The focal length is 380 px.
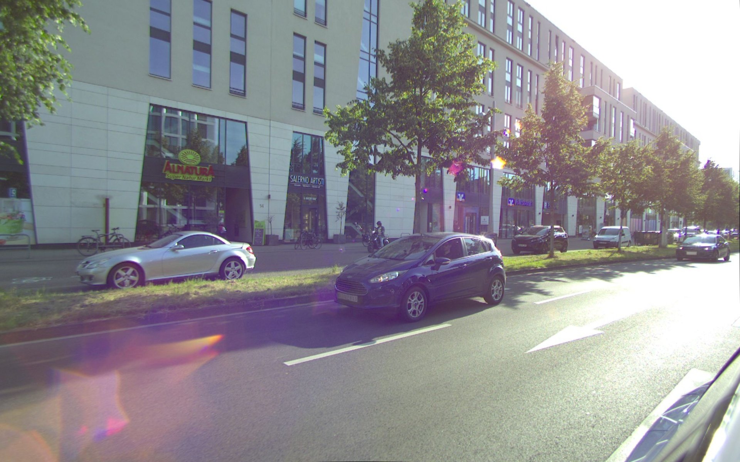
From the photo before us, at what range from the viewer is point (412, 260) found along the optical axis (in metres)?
6.53

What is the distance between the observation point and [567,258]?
1754 cm

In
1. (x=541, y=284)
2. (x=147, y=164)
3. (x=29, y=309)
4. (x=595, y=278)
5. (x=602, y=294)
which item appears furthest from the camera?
(x=147, y=164)

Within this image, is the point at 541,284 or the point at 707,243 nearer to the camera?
the point at 541,284

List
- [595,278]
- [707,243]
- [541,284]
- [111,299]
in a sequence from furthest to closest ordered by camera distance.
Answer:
[707,243], [595,278], [541,284], [111,299]

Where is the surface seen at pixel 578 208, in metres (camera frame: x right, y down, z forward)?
(28.91, -2.31, 51.91)

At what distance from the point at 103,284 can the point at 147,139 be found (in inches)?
512

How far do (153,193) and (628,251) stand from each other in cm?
2861

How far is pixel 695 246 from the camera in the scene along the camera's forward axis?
2111 cm

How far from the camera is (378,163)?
11190 millimetres

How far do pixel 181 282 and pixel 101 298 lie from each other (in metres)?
1.78

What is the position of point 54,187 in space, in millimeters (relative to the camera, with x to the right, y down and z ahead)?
(-13403, -1632, 16513)

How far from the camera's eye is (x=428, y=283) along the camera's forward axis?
674cm

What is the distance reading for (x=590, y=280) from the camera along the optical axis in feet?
38.0

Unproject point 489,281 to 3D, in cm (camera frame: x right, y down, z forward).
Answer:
(252, 107, 772)

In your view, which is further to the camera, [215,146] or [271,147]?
[271,147]

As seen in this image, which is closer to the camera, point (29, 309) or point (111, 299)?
point (29, 309)

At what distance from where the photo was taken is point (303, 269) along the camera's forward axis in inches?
497

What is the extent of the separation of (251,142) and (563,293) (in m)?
18.3

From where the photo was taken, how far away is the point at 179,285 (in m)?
8.07

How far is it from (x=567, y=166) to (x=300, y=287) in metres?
15.4

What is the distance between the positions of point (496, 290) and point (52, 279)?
11030 mm

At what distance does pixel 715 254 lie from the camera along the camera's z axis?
20.6m
